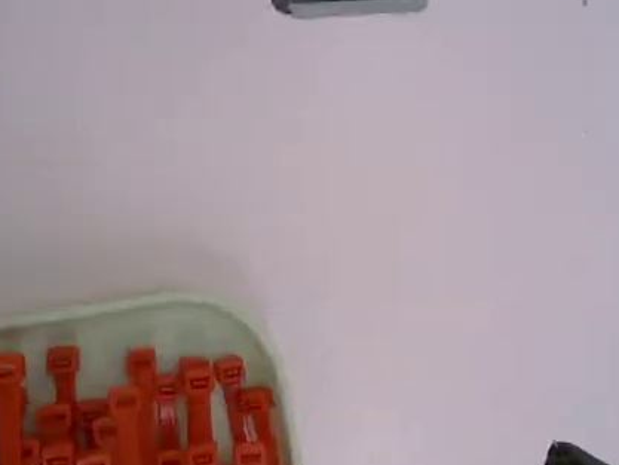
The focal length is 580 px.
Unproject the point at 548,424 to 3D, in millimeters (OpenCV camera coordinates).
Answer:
(93, 75, 229)

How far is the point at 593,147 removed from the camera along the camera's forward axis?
262 millimetres

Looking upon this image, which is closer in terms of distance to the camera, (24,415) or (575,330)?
(24,415)

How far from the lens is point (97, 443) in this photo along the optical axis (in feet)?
0.545

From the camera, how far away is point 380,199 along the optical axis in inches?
8.83

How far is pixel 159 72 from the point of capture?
0.206m

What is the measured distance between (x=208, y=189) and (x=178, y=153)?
16mm

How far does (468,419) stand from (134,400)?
0.408 ft

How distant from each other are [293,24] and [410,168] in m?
0.071

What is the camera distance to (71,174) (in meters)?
0.189

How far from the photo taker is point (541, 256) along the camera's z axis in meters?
0.243

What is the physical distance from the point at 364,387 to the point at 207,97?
11.9 centimetres

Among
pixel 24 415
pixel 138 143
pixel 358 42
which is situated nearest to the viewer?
pixel 24 415

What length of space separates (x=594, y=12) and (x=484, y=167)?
9.9 centimetres

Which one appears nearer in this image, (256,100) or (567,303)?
(256,100)

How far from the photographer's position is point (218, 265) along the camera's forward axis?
0.654 ft

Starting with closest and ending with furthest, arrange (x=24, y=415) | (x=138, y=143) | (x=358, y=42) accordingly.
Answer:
(x=24, y=415) → (x=138, y=143) → (x=358, y=42)

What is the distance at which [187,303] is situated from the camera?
18.7 cm

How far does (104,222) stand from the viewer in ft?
0.621

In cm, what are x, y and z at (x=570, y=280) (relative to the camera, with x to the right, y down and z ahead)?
(10.7, 2.0, 24.5)

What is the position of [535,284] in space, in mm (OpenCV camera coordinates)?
(90, 21, 239)

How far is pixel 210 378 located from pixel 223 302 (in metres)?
0.025
